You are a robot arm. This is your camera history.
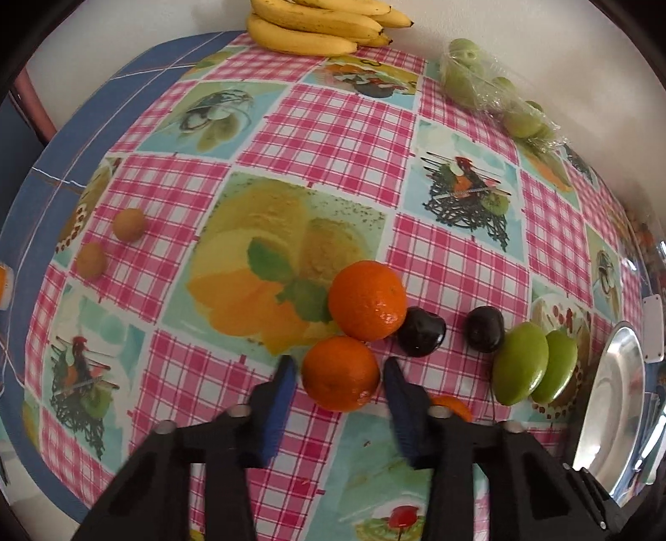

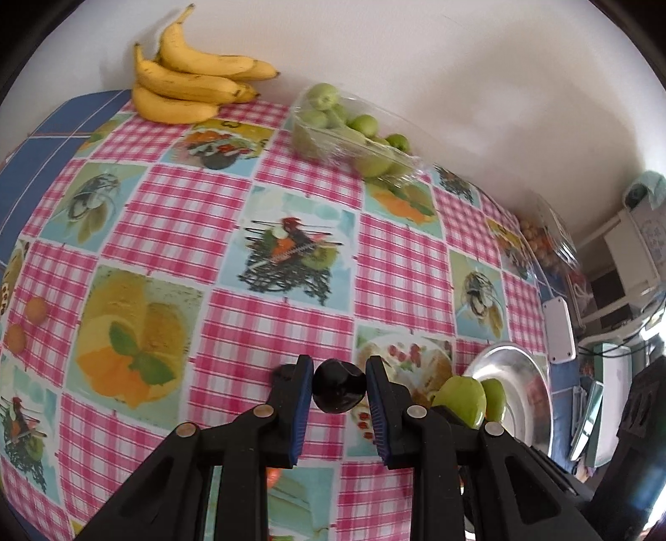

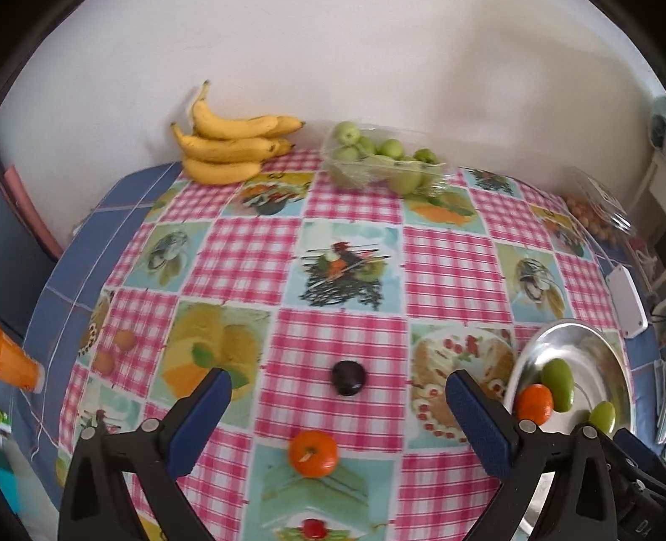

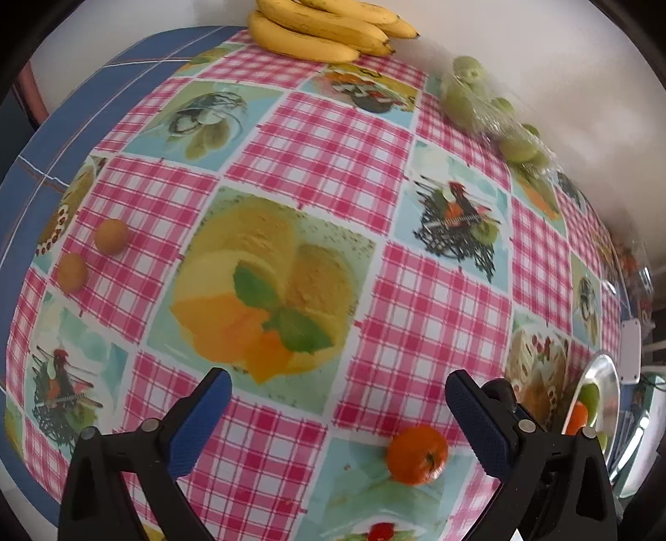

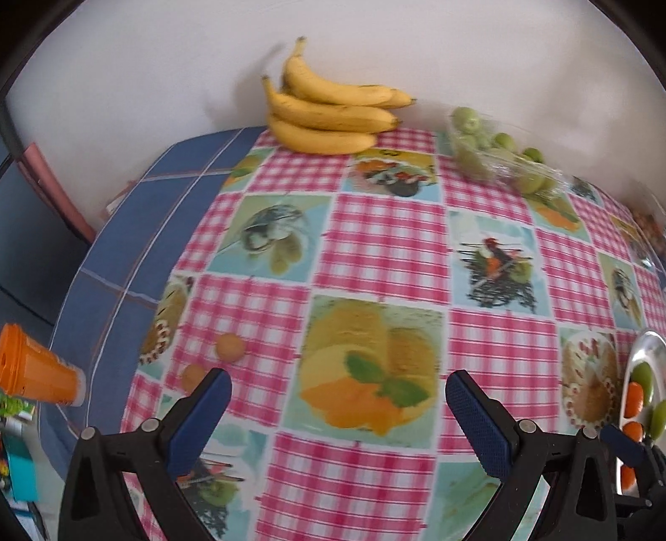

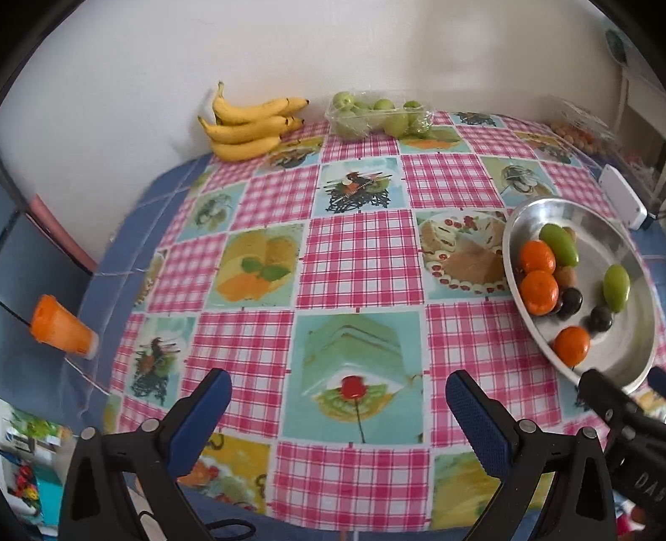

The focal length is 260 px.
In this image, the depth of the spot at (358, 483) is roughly 145 millimeters.
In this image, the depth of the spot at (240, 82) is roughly 431 millimeters.
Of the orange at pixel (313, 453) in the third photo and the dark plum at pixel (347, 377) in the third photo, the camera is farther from the dark plum.
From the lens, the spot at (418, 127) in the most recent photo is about 368 millimeters away.
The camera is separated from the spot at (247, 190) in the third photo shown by 378 millimeters.
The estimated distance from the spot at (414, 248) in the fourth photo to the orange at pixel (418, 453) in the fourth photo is 133 millimeters.
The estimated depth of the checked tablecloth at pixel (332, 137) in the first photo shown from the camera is 191 millimeters.
